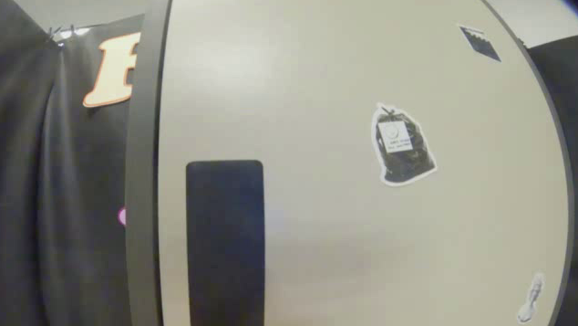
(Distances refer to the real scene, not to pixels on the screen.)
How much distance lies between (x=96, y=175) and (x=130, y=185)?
61.0cm

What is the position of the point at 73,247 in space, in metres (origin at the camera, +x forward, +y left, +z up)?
(0.549, 0.510, -0.205)

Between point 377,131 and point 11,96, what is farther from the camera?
point 11,96

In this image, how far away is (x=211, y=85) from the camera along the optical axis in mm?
159

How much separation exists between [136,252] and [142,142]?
66 millimetres

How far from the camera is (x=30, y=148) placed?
594 millimetres

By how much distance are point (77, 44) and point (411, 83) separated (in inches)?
40.99

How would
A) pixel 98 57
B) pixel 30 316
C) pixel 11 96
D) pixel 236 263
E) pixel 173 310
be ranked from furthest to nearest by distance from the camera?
pixel 98 57 > pixel 11 96 > pixel 30 316 > pixel 173 310 > pixel 236 263

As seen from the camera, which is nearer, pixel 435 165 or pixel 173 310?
pixel 173 310

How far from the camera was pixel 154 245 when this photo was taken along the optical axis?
13.1 cm

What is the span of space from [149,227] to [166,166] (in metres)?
0.04

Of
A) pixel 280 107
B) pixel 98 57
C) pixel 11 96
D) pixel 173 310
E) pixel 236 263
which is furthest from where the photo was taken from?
pixel 98 57

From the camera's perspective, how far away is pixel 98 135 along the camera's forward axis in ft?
2.14

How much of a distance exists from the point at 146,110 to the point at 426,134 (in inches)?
6.39

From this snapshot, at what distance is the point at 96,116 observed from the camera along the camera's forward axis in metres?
0.67

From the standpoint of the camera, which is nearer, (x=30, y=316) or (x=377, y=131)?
(x=377, y=131)

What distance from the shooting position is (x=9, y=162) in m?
0.51

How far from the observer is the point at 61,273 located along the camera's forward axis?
0.52 m

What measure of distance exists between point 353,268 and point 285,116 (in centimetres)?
9.8

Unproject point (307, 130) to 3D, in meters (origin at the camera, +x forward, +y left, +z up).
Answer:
(0.160, -0.010, 0.020)

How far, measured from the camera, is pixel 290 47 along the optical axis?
175mm

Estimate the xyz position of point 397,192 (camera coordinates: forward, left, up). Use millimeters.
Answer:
(159, -61, -16)

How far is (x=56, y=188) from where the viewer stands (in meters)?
0.59
